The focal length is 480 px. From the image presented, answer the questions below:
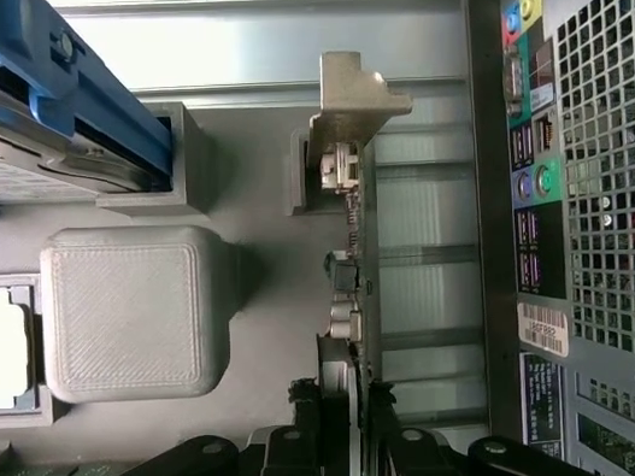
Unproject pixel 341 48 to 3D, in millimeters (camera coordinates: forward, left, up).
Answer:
(225, -11, 88)

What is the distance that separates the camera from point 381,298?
224 mm

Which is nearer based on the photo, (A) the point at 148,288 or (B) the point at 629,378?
(A) the point at 148,288

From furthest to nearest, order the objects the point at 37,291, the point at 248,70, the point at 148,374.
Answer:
the point at 248,70
the point at 37,291
the point at 148,374

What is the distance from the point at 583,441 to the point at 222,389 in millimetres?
160

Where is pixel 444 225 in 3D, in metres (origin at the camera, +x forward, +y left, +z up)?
(0.225, -0.060, 0.006)

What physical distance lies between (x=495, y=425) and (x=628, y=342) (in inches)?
3.43

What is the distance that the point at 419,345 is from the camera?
0.224 metres

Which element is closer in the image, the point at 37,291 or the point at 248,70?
the point at 37,291

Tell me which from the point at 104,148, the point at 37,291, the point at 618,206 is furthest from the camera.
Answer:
the point at 37,291

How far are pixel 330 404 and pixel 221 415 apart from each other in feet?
0.312

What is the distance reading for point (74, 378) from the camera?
74mm

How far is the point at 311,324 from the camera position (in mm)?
218

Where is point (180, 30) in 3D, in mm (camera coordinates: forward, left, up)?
(221, 63, 95)

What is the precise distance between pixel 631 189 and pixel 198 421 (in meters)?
0.191

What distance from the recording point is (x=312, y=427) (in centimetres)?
11.3

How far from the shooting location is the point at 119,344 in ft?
0.244

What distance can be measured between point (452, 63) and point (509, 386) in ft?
0.498

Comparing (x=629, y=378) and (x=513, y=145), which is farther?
(x=513, y=145)

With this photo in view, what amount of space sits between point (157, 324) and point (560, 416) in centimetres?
20.3

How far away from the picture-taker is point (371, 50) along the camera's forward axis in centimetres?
22.5

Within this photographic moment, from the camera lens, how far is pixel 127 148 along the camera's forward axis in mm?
135

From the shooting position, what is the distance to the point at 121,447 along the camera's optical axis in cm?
20.9
